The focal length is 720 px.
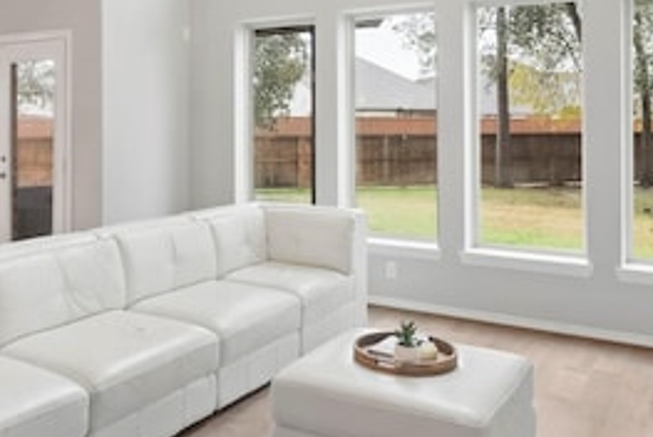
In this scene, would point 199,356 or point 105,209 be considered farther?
point 105,209

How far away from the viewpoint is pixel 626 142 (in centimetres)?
473

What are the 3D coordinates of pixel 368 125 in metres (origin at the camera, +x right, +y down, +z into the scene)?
(0.30, -0.74, 5.60)

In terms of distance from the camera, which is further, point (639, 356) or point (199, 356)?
point (639, 356)

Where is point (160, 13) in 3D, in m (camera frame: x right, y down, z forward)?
(-1.40, -1.71, 5.72)

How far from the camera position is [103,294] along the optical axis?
336 centimetres

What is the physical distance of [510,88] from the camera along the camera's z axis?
16.7ft

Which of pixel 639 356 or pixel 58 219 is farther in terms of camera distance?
pixel 58 219

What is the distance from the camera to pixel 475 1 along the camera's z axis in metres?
4.97

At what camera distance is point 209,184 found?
610 centimetres

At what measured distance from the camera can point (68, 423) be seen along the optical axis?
97.7 inches

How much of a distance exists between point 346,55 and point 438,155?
3.47 ft

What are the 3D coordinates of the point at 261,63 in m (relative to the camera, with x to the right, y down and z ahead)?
(-0.56, -1.32, 5.94)

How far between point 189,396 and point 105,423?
1.70ft

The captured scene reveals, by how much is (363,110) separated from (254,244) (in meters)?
1.63

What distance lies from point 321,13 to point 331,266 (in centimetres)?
209

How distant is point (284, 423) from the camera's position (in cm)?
278

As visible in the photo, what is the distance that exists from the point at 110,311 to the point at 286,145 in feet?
9.36

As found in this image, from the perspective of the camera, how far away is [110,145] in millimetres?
5359

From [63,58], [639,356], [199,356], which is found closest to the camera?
[199,356]

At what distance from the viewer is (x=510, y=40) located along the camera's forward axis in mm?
5025

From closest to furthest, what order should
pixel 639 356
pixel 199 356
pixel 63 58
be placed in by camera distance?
pixel 199 356
pixel 639 356
pixel 63 58

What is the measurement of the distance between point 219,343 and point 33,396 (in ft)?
3.40
